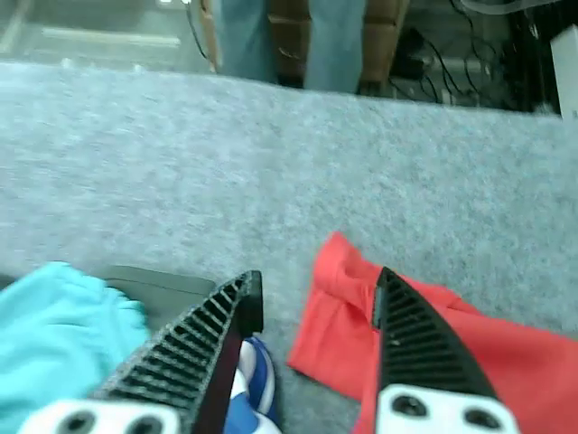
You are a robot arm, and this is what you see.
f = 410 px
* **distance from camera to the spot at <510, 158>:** 0.32 metres
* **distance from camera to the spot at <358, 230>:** 0.30 metres
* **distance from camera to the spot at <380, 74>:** 1.24 metres
